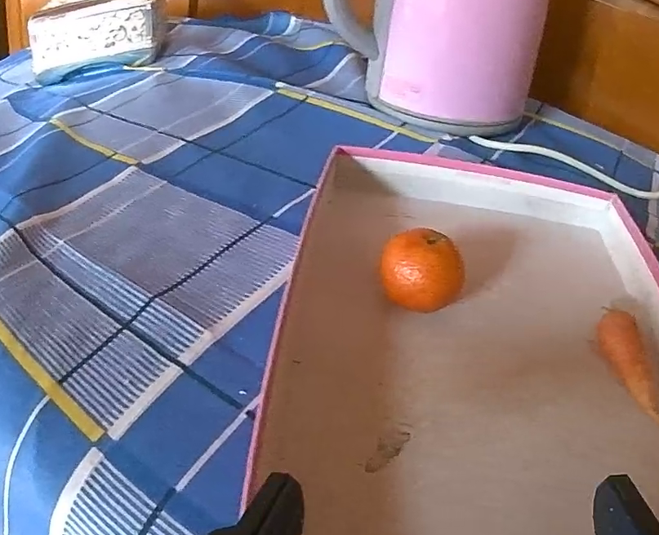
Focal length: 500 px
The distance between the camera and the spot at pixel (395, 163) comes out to thirty-one centimetres.
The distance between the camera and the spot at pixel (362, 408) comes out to nineteen centimetres.
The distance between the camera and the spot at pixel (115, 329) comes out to twenty-two centimetres.
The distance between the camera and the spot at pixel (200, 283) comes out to twenty-five centimetres.
